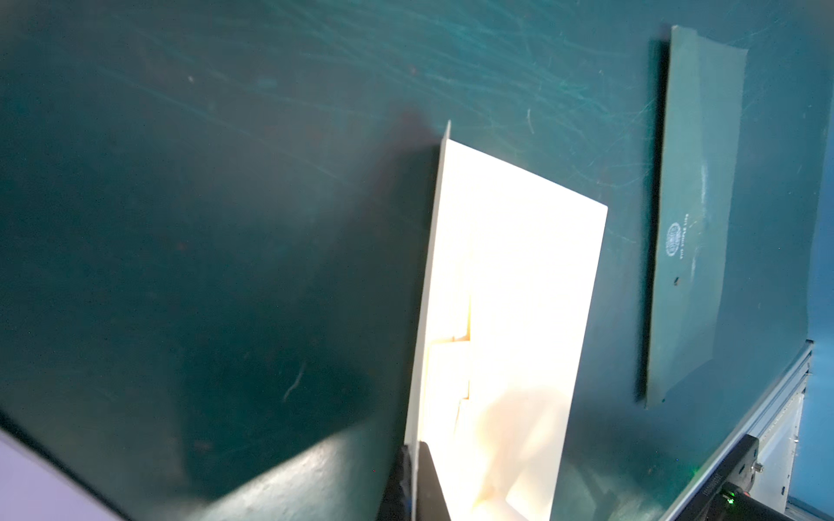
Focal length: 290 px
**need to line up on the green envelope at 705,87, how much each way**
Right 181 millimeters, then up 105 millimeters.

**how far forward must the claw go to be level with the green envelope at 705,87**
148 millimeters.

